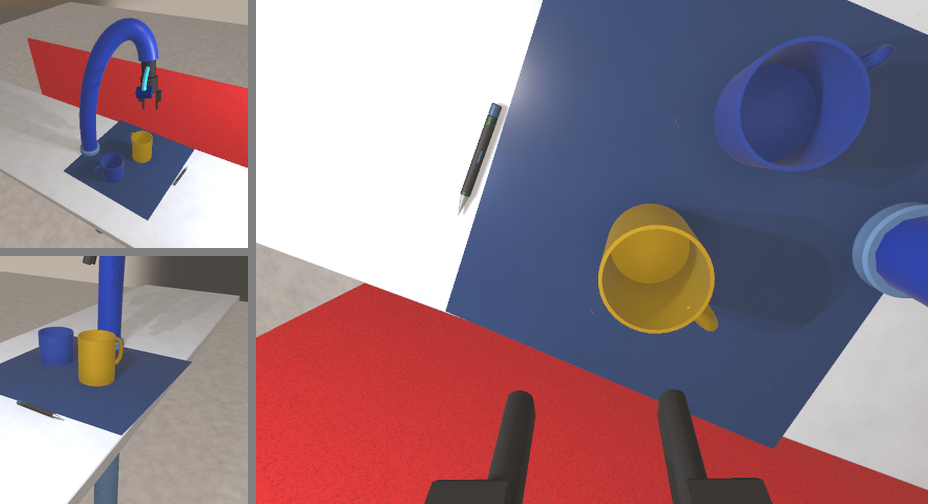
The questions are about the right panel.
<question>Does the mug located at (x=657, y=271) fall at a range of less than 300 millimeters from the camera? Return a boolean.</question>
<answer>false</answer>
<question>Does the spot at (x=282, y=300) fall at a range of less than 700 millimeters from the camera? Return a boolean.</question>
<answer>false</answer>
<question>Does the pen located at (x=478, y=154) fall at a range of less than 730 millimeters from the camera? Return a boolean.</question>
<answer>true</answer>
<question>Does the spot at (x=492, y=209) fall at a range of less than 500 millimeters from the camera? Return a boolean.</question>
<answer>true</answer>
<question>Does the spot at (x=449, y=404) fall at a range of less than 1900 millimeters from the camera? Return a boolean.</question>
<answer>true</answer>
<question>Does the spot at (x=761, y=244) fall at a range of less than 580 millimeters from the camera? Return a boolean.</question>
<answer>true</answer>
